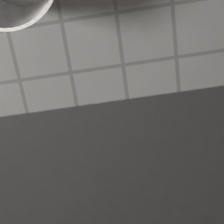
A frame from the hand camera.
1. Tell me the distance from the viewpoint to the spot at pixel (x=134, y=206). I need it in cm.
~165 cm
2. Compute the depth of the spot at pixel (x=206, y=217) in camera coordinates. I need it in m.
~1.69 m
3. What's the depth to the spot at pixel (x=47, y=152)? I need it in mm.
~1521 mm
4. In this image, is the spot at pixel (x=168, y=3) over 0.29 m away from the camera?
yes
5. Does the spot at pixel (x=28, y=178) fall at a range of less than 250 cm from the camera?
yes
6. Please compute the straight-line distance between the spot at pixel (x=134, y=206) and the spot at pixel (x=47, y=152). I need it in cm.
~44 cm
